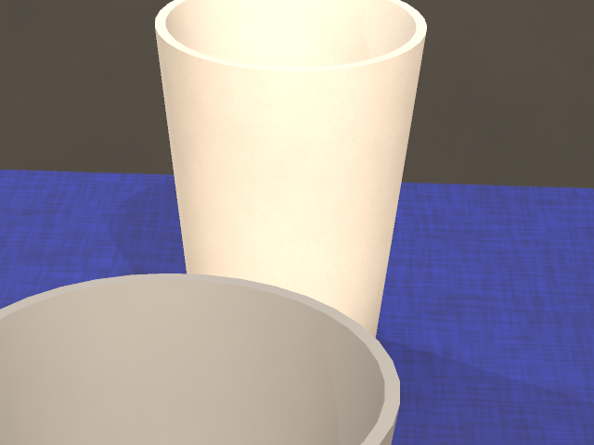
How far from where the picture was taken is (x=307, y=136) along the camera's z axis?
47.9 centimetres

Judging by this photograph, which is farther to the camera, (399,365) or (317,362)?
(399,365)

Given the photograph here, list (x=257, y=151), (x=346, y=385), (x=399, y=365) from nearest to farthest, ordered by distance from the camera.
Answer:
(x=346, y=385), (x=257, y=151), (x=399, y=365)

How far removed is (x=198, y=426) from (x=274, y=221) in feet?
0.360

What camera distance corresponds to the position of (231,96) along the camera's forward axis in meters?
0.476

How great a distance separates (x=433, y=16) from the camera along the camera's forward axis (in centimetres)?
91.3

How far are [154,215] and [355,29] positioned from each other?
13.8 centimetres

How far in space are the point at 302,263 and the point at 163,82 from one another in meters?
0.064

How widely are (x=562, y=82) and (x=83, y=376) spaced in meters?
0.582

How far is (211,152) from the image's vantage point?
0.489 metres

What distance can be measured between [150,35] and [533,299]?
39.0 cm

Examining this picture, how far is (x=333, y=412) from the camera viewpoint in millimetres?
374

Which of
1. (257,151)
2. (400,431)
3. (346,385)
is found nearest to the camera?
(346,385)

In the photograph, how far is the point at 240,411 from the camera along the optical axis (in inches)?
15.37

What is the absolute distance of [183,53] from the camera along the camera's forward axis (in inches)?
18.90

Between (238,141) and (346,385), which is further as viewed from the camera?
(238,141)

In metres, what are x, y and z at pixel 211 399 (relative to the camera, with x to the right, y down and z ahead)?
(-0.019, 0.039, 0.392)

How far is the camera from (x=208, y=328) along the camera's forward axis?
0.387 m

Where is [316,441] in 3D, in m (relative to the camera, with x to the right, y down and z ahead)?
(0.004, 0.047, 0.379)

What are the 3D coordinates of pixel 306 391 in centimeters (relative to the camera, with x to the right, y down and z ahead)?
(0.2, 3.6, 38.0)

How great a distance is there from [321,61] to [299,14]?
0.016 meters

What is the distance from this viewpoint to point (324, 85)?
0.472m

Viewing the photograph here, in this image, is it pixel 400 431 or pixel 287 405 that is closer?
pixel 287 405
